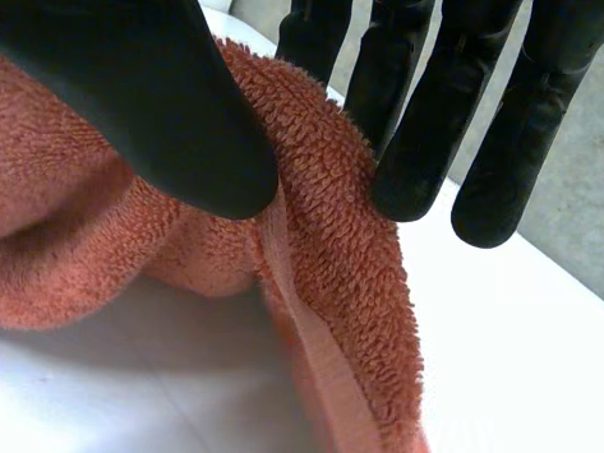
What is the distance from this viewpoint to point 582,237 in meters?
0.594

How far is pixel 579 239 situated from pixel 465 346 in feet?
1.036

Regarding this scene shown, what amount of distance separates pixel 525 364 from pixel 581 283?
0.795ft

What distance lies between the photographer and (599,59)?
56.1 cm

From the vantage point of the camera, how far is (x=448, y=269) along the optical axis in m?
0.464

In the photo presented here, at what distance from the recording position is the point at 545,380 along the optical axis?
39.0 cm

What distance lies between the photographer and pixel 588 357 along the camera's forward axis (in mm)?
448

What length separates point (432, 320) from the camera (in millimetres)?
388

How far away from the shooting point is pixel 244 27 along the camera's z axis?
89.7 cm

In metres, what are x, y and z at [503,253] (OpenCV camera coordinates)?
(0.226, 0.030, 0.552)

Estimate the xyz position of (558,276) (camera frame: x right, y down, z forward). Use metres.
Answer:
(0.298, 0.058, 0.567)

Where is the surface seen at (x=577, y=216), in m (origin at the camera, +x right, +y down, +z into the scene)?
(0.337, -0.013, 0.595)

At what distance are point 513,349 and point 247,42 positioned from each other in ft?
2.082

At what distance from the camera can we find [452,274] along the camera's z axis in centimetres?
46.1

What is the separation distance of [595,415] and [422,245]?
20.0 centimetres

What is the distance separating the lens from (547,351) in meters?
0.426
